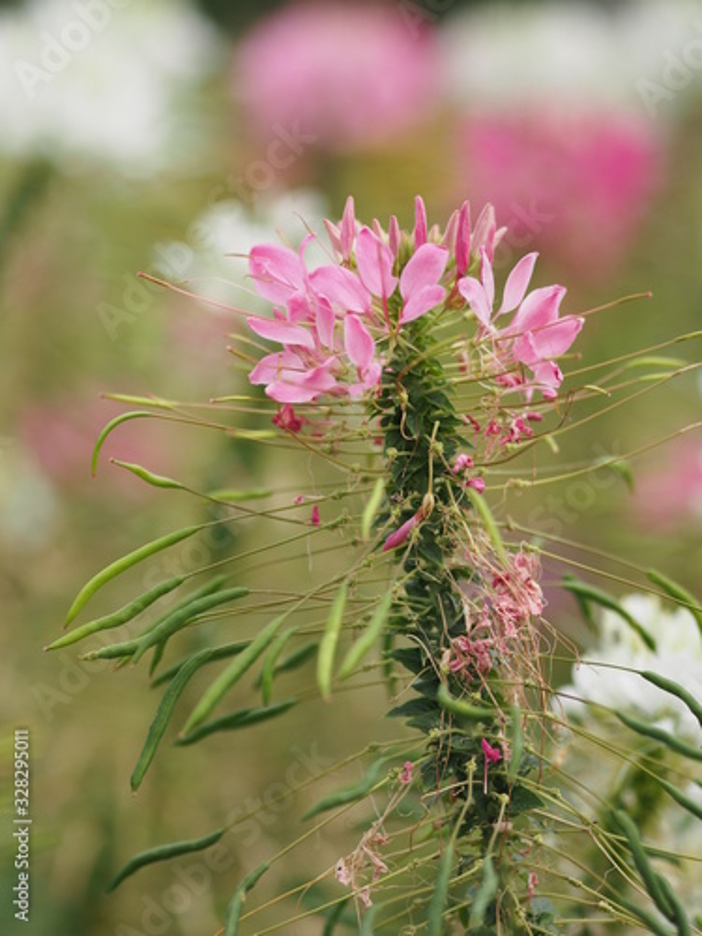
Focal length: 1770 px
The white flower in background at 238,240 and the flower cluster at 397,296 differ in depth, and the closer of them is the flower cluster.
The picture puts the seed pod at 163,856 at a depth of 525 millimetres.
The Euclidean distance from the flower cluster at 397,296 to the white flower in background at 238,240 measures 369 millimetres.
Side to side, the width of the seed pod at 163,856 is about 5 millimetres.
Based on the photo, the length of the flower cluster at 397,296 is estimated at 98 millimetres.
